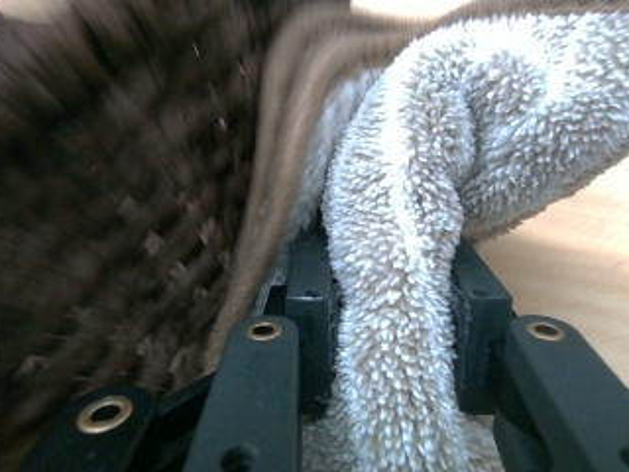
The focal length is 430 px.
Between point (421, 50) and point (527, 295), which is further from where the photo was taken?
point (527, 295)

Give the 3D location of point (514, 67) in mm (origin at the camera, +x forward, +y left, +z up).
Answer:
(77, -37, 31)

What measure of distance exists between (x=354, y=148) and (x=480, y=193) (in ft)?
0.092

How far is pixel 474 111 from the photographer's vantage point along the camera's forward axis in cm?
8.2

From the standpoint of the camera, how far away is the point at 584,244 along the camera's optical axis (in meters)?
0.153

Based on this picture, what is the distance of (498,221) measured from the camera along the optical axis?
0.091 meters

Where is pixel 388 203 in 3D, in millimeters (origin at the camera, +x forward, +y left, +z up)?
(80, -14, 6)

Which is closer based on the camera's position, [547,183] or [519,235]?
[547,183]

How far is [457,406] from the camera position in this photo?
0.075 meters

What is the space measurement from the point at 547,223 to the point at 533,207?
88 millimetres

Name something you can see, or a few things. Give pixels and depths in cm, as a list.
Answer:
- fluffy pale towel (515, 109): 7.8 cm

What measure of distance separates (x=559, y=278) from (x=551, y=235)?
1.9cm

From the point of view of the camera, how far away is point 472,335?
0.244ft

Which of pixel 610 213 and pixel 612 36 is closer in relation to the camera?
pixel 612 36

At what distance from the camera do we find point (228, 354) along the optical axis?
0.066 metres

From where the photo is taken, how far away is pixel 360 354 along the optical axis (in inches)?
2.92

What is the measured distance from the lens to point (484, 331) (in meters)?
0.074
